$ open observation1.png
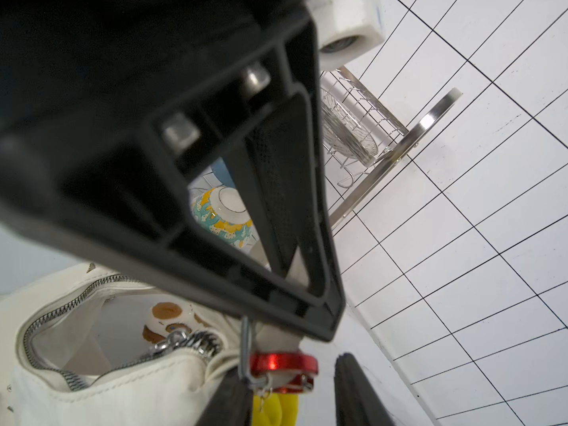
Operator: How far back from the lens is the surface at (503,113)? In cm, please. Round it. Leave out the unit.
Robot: 41
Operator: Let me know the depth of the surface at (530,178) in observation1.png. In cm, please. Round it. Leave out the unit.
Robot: 40
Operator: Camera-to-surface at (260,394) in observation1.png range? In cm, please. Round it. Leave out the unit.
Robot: 9
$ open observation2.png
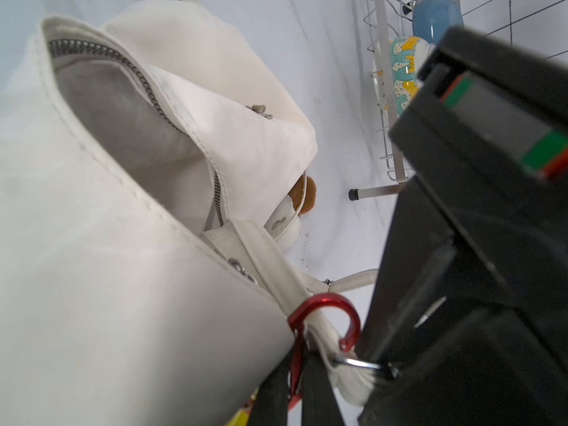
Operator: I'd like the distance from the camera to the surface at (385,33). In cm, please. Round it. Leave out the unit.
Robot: 31
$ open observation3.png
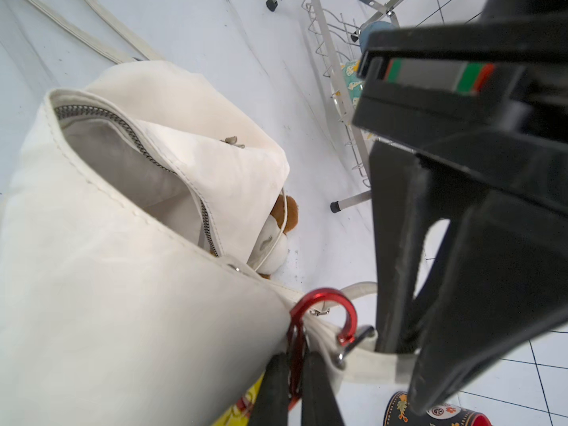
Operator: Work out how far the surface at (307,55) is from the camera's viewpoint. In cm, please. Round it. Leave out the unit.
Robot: 45
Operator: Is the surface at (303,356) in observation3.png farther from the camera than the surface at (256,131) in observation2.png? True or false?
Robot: false
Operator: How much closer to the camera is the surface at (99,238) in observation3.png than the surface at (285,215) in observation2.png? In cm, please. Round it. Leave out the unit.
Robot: 19
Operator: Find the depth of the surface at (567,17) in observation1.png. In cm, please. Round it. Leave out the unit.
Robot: 35
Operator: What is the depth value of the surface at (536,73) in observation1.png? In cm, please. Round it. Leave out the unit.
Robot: 38
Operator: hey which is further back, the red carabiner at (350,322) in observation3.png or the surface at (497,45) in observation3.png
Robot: red carabiner at (350,322) in observation3.png
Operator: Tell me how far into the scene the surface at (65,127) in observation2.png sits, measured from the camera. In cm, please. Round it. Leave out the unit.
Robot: 6
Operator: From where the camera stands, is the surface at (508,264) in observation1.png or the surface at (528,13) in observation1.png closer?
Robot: surface at (528,13) in observation1.png
